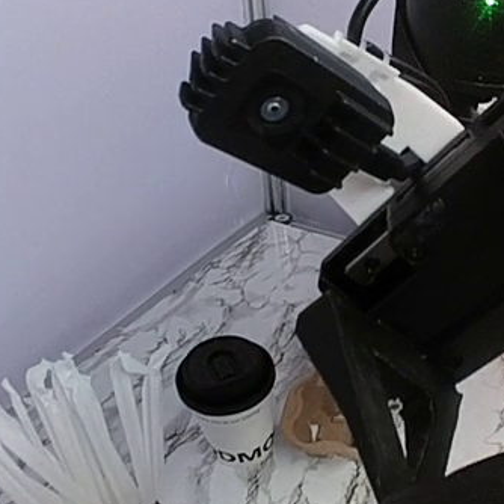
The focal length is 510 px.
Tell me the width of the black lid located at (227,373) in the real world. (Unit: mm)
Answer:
approx. 86 mm
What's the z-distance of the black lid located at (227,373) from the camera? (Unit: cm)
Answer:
approx. 43.2 cm
